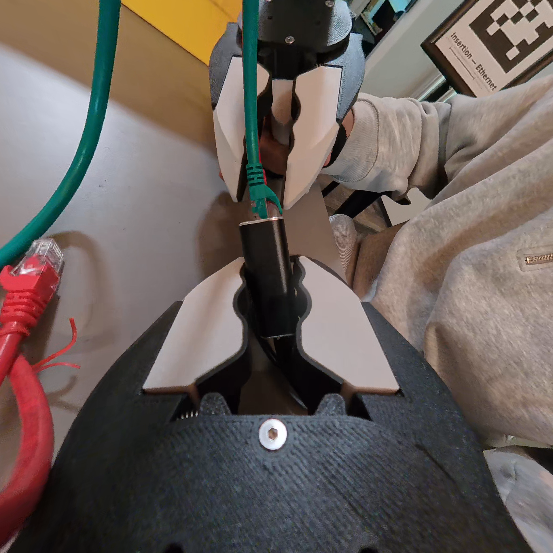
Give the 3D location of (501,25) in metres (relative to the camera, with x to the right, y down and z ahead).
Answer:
(0.534, -0.595, 0.550)

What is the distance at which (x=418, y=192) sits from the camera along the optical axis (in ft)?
6.080

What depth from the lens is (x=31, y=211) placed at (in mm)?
113

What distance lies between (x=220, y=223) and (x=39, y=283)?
0.374 ft

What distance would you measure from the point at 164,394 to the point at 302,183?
11.6 centimetres

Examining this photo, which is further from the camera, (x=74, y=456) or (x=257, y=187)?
(x=257, y=187)

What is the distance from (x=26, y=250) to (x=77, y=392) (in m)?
0.066

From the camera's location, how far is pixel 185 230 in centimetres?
16.2

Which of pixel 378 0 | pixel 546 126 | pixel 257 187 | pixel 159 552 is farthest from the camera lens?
pixel 378 0

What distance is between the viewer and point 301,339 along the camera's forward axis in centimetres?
7.6

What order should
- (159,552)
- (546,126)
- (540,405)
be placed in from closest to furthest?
(159,552) < (540,405) < (546,126)

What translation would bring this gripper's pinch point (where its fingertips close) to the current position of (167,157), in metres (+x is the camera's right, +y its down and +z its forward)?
(-0.082, -0.082, 0.033)

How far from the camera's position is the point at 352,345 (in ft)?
0.244

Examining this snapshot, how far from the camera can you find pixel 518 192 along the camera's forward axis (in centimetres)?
26.4

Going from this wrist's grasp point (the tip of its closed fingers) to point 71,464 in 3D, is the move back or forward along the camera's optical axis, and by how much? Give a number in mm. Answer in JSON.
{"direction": "back", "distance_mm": 95}

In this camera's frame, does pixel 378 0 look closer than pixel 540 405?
No

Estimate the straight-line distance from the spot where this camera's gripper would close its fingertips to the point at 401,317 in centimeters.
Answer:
24.7

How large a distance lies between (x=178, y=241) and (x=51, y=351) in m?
0.085

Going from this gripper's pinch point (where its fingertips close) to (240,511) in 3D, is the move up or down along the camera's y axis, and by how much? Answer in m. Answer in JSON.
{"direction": "down", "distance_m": 0.050}

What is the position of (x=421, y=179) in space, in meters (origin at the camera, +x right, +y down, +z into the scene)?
(0.238, -0.160, 0.380)

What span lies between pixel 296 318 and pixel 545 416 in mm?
277

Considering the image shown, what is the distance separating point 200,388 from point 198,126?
0.763 ft

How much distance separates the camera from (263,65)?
5.97 inches

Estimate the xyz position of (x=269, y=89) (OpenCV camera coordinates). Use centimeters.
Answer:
(-0.4, -11.3, 14.0)

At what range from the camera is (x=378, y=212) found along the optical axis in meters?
2.219

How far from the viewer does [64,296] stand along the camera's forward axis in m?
0.108

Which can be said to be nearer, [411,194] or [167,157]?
[167,157]
